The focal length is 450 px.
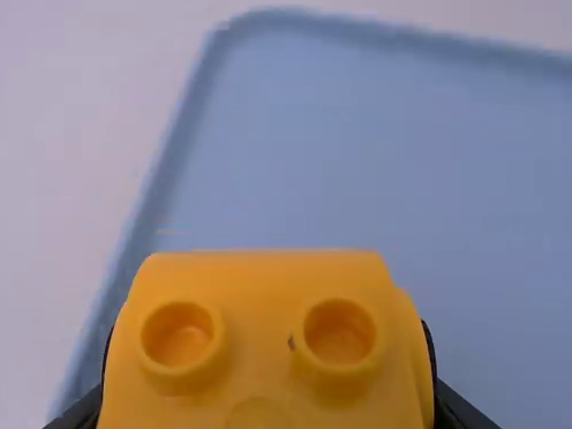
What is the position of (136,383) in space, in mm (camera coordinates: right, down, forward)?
(-21, 24, 62)

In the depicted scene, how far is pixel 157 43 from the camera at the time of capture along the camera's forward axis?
0.683 feet

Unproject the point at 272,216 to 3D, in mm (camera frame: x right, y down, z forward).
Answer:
(-5, 1, 161)

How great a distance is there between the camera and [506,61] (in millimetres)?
211

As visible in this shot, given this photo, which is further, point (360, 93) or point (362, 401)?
point (360, 93)

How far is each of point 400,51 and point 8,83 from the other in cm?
17.3

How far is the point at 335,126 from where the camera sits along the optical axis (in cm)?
18.6

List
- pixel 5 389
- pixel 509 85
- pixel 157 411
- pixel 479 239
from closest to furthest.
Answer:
1. pixel 157 411
2. pixel 5 389
3. pixel 479 239
4. pixel 509 85

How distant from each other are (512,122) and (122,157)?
160mm

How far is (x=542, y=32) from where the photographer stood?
0.231 meters

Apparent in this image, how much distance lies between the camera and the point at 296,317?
64 millimetres

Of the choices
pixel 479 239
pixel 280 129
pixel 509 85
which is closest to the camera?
pixel 479 239

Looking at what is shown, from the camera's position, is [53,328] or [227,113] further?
[227,113]

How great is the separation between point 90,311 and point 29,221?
0.141ft

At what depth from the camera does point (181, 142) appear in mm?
176

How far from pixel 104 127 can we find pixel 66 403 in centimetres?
10.6

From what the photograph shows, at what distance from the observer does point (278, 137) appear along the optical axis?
0.181 metres

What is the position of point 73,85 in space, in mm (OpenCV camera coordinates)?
(-91, -55, 191)

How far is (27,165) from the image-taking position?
168 millimetres

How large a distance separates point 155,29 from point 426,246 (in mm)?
157

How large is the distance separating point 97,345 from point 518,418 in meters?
0.127

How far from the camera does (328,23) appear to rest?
0.723ft

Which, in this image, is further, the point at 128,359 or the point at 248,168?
the point at 248,168
